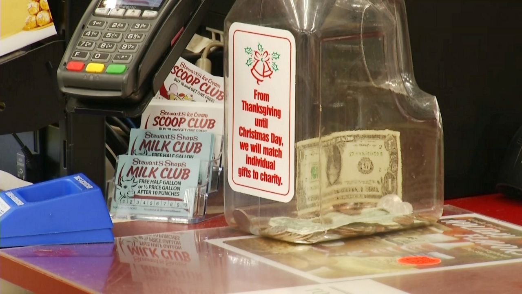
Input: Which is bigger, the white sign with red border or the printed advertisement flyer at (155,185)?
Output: the white sign with red border
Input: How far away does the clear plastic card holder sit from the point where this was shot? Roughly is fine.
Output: 4 ft
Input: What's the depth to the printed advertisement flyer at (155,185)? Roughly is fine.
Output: 4 ft
